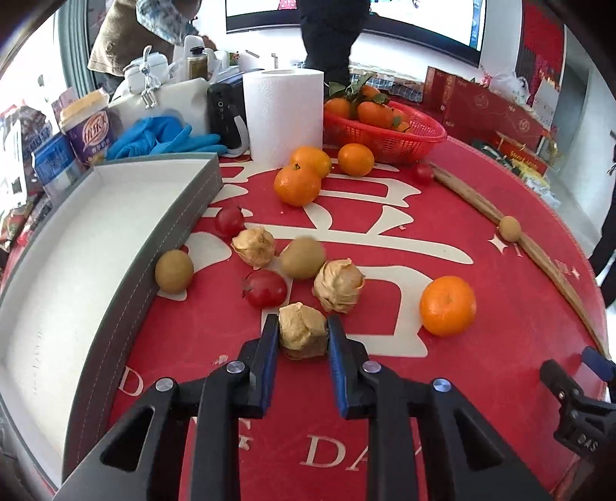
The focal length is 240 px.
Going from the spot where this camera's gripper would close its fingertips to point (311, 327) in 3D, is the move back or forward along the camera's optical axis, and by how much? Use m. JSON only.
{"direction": "back", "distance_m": 0.025}

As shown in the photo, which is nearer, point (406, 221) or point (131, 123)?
point (406, 221)

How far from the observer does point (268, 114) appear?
0.610 ft

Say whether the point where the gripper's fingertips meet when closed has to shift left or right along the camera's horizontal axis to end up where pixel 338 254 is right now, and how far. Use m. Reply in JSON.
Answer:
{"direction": "right", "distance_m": 0.026}

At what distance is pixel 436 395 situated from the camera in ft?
0.194

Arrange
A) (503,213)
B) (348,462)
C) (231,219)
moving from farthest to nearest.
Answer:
(503,213) > (231,219) > (348,462)

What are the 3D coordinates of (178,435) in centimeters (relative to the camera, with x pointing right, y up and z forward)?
(-4.0, -5.6, 5.4)

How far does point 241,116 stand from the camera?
0.226 metres

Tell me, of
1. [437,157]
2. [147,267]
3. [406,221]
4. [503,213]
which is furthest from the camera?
[437,157]

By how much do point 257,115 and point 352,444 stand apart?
25.9 centimetres

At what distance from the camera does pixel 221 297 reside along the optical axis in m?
0.141

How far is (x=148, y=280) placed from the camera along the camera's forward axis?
0.421ft

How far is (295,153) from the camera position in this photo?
0.198 meters

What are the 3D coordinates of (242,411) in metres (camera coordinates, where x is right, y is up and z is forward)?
(-0.019, -0.047, 0.064)

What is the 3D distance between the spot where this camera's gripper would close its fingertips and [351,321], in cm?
2.9

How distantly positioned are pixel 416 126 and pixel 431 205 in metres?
0.160

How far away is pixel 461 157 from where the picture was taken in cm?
29.3

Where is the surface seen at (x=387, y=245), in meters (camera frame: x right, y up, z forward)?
(0.064, 0.013, 0.169)

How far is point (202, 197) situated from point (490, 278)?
25.2 centimetres

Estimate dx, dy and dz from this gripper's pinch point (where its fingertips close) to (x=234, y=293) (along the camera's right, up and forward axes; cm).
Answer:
(-4.2, 1.6, 1.2)

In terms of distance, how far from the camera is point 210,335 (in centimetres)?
12.6

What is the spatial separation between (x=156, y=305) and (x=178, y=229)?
57 millimetres

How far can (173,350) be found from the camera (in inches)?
4.64

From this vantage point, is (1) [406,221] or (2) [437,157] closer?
(1) [406,221]

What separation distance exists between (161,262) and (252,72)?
204 millimetres

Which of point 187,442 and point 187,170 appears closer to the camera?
point 187,442

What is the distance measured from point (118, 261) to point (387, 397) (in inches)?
8.10
